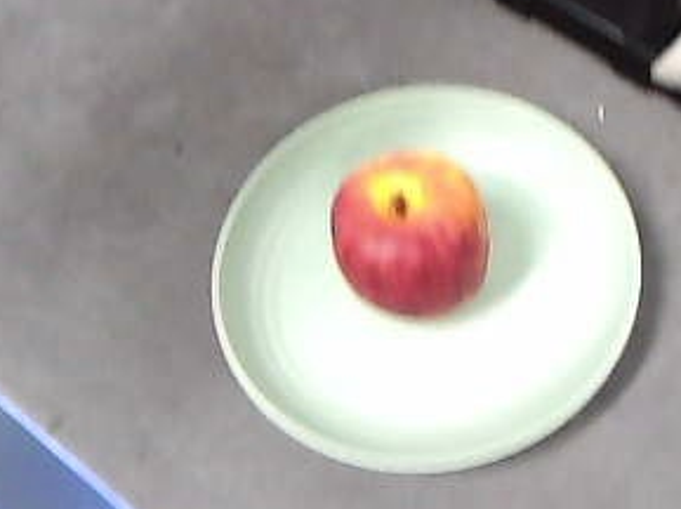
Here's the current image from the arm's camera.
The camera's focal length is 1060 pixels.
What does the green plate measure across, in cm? 19.8
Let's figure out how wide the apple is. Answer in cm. 6.6
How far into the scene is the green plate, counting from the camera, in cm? 49.0
